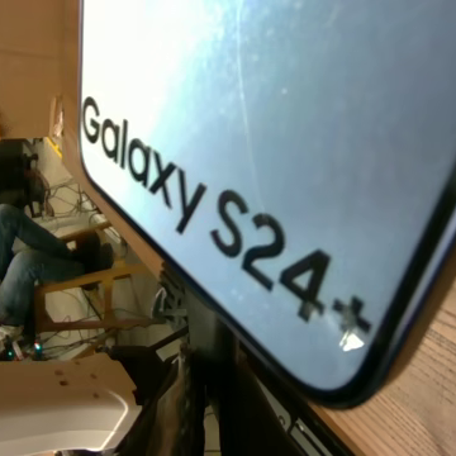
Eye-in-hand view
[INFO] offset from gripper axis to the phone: right: 1 cm, up: 6 cm
